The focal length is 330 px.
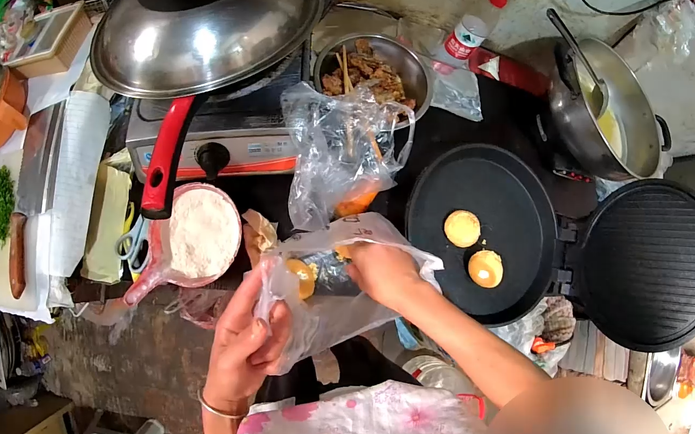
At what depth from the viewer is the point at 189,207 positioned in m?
0.49

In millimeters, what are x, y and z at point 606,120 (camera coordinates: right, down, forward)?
(640, -273, 626)

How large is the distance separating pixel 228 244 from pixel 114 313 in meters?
0.92

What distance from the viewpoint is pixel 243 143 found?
0.47 m

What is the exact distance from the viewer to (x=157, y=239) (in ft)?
1.56

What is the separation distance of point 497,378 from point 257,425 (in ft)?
0.86

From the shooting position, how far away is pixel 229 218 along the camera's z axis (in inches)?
19.48

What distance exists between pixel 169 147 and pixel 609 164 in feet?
2.30

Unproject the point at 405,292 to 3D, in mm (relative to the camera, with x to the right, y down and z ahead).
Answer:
(68, 90, 381)

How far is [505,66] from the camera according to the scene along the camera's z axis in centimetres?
71.3

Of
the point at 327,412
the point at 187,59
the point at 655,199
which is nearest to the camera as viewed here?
the point at 327,412

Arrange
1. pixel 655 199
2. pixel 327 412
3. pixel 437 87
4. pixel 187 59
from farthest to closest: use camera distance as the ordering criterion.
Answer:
pixel 437 87 → pixel 655 199 → pixel 187 59 → pixel 327 412

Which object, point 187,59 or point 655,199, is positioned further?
point 655,199

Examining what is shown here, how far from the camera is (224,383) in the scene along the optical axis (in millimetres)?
259

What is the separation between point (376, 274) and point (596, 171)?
54.4cm

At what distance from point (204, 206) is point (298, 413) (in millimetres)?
342

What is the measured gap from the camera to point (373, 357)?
60.8 cm

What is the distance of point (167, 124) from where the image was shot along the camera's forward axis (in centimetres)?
29.8

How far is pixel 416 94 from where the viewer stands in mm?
590

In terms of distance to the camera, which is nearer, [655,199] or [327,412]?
[327,412]

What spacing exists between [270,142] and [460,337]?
37.2 cm

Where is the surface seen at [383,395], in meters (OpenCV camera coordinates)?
(0.036, 0.194, 0.322)
